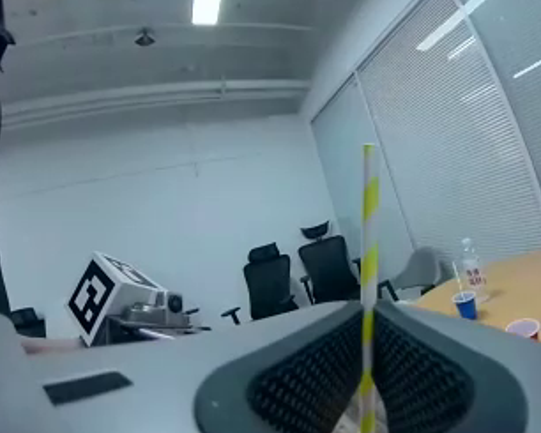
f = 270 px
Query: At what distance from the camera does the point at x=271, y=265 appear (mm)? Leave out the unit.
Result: 2796
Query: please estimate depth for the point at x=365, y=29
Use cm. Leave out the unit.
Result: 175.4
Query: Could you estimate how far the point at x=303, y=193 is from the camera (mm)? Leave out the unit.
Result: 3129
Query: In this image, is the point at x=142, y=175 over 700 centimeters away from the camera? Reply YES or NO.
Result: NO
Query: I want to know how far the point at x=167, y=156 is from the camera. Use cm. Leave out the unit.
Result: 298.6
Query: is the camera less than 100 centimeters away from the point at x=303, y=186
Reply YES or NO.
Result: NO
